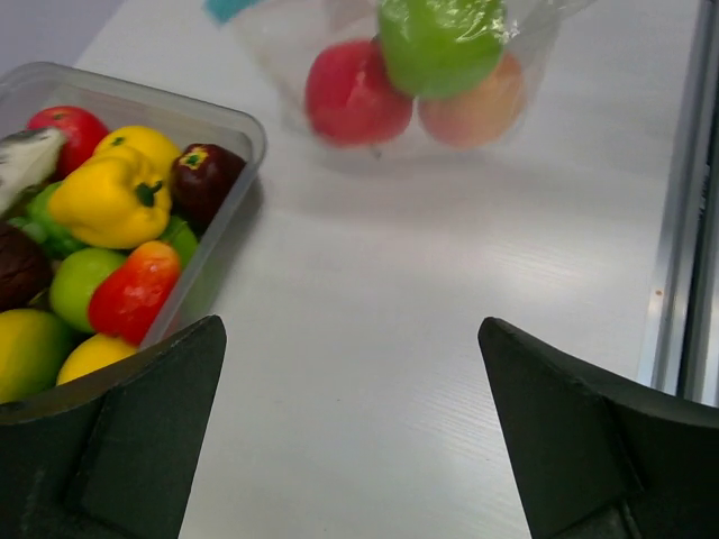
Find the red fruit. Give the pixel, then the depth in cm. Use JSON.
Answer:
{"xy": [357, 93], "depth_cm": 30.1}

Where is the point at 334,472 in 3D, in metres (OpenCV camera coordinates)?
(-0.021, 0.153, 0.336)

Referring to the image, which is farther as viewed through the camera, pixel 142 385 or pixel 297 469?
pixel 297 469

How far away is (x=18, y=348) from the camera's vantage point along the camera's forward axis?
0.309 m

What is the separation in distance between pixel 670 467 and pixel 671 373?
0.349m

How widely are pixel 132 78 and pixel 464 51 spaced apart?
45.9cm

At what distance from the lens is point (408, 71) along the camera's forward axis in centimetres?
27.1

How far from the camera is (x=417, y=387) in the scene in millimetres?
353

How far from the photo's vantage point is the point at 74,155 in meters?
0.409

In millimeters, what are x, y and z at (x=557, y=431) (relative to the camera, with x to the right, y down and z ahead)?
(43, 35, 96)

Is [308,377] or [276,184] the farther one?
[276,184]

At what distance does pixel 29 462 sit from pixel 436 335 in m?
0.327

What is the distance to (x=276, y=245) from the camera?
16.56 inches

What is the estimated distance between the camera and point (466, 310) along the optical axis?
1.224ft

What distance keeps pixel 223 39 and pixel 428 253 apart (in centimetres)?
39.1

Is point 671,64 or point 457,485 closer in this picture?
point 457,485

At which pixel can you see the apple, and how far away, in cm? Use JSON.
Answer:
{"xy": [440, 44], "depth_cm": 25.4}

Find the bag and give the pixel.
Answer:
(270, 45)

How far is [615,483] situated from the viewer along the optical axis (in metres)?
0.074

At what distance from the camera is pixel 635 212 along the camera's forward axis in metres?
0.390
